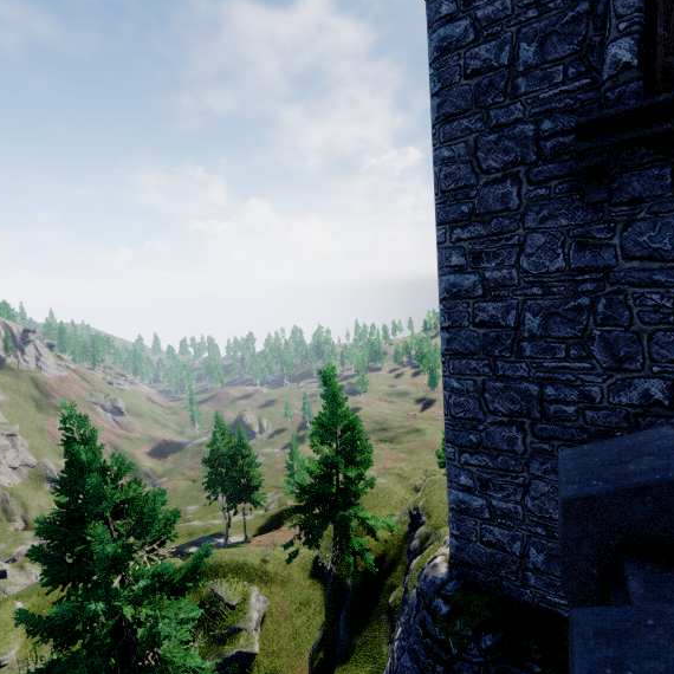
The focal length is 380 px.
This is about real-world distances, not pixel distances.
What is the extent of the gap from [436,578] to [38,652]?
60.7 ft

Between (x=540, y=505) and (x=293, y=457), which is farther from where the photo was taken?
(x=293, y=457)

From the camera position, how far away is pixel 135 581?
31.7 feet

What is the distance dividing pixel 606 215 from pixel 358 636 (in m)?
15.8

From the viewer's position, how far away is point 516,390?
7833 mm

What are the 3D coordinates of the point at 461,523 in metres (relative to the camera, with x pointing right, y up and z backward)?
(2.90, -4.34, -8.86)

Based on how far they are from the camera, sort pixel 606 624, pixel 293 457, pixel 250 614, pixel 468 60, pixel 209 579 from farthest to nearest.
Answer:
1. pixel 293 457
2. pixel 209 579
3. pixel 250 614
4. pixel 468 60
5. pixel 606 624

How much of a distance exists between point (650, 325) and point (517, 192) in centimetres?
330

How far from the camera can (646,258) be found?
253 inches

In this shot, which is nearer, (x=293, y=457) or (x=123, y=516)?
(x=123, y=516)

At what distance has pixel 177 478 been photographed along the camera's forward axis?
76.1m

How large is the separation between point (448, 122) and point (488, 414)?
619 cm

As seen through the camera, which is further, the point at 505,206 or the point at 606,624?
the point at 505,206

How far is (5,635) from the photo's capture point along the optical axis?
1601 centimetres

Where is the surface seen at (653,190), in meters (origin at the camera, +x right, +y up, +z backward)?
(5.17, 2.39, -6.27)

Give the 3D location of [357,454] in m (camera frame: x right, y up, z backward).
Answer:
(0.87, -5.03, -16.19)

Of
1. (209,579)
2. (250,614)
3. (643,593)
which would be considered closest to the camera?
(643,593)

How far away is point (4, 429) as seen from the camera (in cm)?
6393

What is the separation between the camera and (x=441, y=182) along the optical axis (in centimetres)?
813

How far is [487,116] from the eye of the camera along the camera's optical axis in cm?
744

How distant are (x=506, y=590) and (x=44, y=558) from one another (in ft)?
36.8

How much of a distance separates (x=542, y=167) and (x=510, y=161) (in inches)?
23.1

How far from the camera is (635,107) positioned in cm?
585
